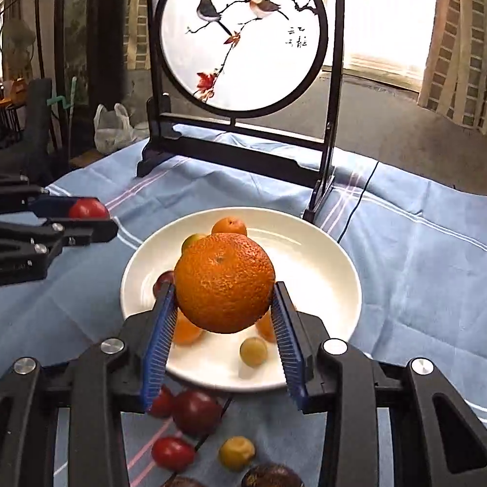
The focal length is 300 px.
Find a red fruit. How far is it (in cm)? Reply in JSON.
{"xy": [172, 453], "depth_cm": 16.7}
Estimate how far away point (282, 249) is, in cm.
37.9
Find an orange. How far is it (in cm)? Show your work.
Location: (224, 277)
Endpoints: (224, 232), (224, 333)
Size in pixels = 333 − 232 = 101 px
Physical size ≈ 4.1 cm
Distance = focal length × physical size / size in pixels = 300 × 4.1 / 101 = 12.2 cm
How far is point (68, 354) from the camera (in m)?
0.26
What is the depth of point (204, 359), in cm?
25.6
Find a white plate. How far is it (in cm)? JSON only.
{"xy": [316, 270], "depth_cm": 34.6}
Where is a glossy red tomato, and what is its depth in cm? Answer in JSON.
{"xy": [86, 208], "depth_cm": 20.6}
